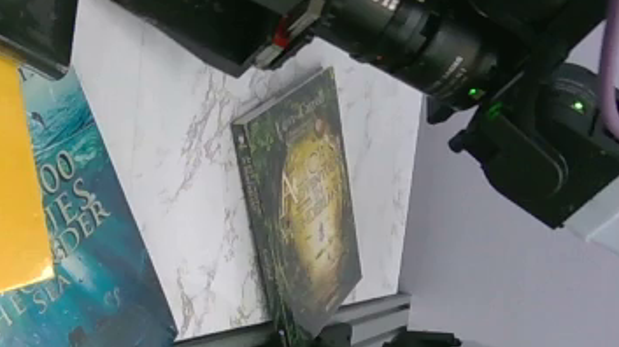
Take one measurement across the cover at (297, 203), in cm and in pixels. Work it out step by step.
Real span ≈ 21.6 cm
Opposite edges: (282, 94), (315, 334)
Apparent span = √((315 - 282)² + (334 - 94)²) = 242 px
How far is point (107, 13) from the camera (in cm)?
38.9
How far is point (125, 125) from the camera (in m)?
0.415
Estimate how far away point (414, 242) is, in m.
0.892
